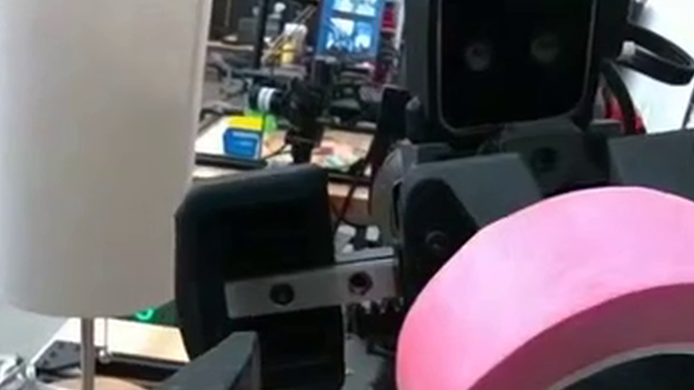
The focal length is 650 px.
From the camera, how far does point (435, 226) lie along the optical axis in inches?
6.25

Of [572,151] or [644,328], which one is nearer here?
[644,328]

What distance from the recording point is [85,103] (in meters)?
0.43

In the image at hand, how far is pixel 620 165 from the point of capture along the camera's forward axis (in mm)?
161

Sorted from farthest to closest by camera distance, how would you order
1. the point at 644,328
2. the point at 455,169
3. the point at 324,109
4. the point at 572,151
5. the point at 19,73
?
1. the point at 324,109
2. the point at 19,73
3. the point at 572,151
4. the point at 455,169
5. the point at 644,328

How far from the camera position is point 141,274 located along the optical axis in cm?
48.4

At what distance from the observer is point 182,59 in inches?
17.73

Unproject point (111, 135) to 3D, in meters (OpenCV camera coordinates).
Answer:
(-0.160, -0.040, 0.440)

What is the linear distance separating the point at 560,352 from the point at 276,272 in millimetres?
100

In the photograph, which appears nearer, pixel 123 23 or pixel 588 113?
pixel 588 113

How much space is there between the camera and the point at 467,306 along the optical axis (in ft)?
0.29

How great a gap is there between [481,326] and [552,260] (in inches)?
0.49

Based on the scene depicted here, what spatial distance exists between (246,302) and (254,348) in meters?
0.07

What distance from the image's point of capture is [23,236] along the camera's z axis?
449 millimetres

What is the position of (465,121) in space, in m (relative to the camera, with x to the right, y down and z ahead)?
(0.035, -0.022, 0.201)

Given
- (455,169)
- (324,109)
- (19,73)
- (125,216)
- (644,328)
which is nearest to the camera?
(644,328)

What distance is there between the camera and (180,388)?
8.0cm

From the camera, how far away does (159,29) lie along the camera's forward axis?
0.43 m

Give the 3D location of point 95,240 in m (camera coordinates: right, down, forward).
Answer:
(-0.180, 0.032, 0.456)

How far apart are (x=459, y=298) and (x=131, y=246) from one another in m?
0.42

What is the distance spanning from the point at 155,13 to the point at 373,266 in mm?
316

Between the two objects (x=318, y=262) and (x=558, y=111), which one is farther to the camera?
(x=558, y=111)

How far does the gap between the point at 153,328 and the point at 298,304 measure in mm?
687
